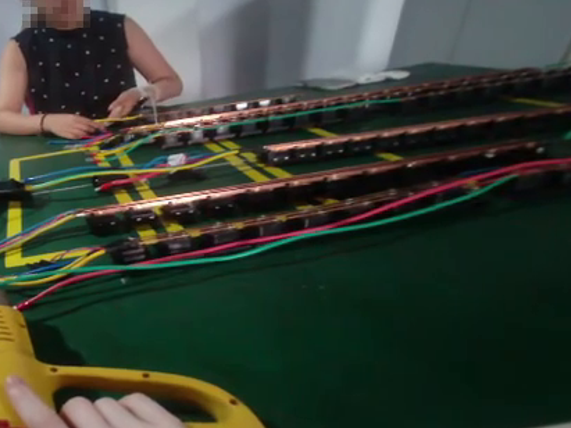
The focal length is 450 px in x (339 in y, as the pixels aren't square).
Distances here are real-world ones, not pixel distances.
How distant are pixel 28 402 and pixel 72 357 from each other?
5.06 inches

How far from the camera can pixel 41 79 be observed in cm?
114.9

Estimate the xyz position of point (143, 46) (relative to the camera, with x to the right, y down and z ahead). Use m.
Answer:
(-0.374, -0.633, 1.268)

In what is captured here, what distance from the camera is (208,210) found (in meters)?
0.607

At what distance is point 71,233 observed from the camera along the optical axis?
0.537 metres

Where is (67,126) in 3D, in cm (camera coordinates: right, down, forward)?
(-47.7, -28.5, 97.9)

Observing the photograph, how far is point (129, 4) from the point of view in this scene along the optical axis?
2310 mm

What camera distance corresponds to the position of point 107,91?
48.37 inches

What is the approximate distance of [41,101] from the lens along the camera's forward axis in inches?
45.32

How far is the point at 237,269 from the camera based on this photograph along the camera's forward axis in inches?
18.49

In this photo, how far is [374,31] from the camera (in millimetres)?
3451

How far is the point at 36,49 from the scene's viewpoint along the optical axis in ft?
3.693

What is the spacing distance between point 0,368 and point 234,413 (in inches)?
5.96

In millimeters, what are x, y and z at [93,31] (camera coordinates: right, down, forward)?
(-487, -671, 1175)

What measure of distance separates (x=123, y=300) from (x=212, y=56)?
2734 millimetres
